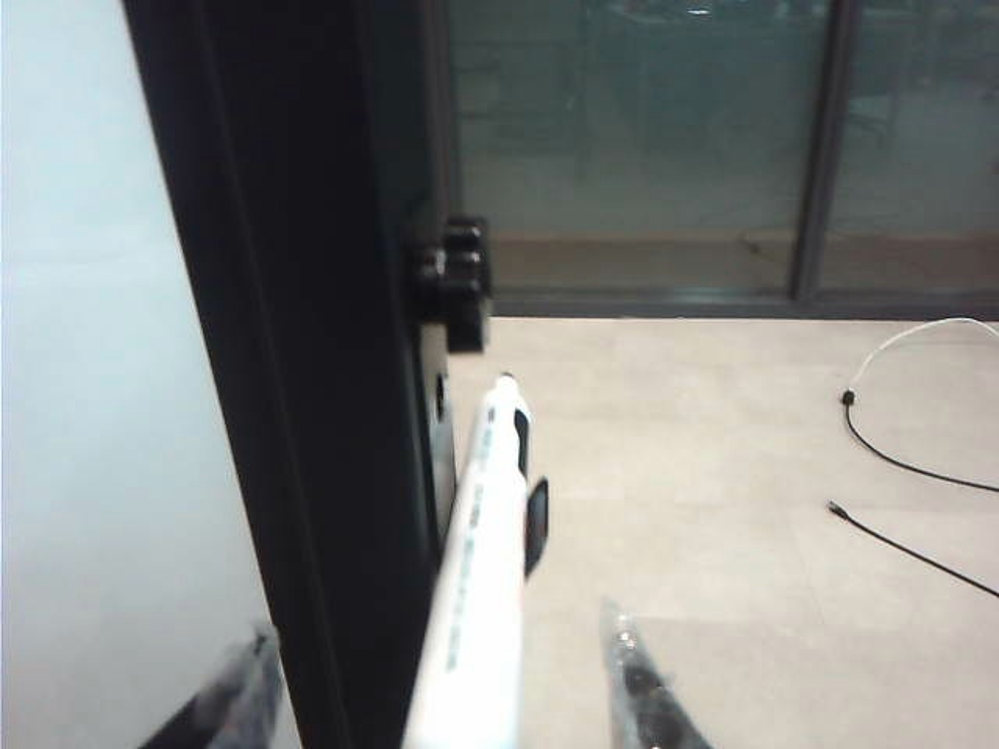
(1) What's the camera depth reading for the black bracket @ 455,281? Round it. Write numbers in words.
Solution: eleven centimetres
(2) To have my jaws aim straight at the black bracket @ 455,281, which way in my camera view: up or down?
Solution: up
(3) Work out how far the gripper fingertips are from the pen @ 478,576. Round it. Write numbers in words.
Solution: two centimetres
